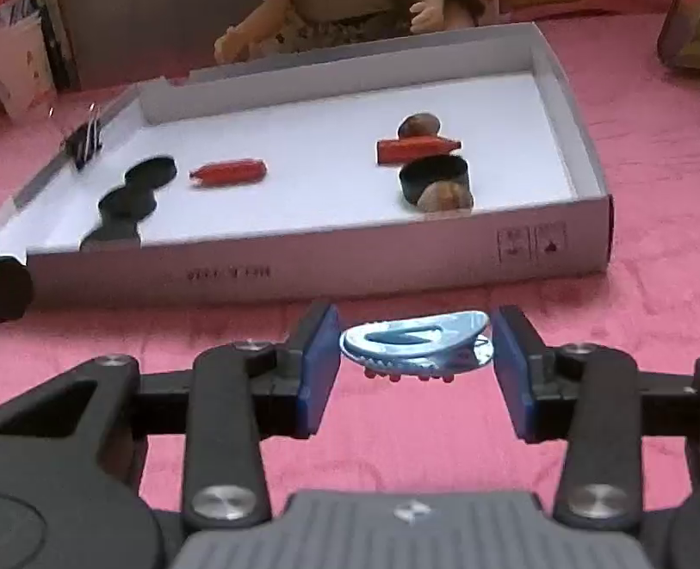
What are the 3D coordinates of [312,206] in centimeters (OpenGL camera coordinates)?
(-1.9, 3.9, -32.4)

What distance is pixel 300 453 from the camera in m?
0.206

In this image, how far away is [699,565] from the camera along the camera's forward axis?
1.88 inches

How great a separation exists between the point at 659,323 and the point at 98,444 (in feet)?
0.645

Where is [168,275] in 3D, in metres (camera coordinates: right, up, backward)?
(-0.077, 0.002, -0.266)

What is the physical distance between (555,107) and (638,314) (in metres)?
0.158

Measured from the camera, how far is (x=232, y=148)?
1.317ft

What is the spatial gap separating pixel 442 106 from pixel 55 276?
0.249 metres

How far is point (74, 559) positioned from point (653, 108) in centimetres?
36.9

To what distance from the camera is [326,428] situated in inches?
8.35

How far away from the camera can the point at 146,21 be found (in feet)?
1.858

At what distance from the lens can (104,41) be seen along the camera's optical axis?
22.76 inches

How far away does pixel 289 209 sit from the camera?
1.070 feet

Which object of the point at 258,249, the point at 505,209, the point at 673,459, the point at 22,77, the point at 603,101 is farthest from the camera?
the point at 22,77

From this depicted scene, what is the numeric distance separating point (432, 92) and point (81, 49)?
39.0 centimetres

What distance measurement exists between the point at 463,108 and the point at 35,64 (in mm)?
430

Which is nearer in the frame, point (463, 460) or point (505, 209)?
point (463, 460)

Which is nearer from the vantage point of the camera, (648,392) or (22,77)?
(648,392)

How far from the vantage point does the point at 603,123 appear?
0.333 m

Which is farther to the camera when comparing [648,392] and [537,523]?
[648,392]

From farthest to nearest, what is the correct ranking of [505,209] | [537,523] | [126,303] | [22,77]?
[22,77]
[126,303]
[505,209]
[537,523]

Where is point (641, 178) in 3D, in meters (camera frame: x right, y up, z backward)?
(0.139, 0.048, -0.283)

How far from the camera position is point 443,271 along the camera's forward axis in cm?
24.6
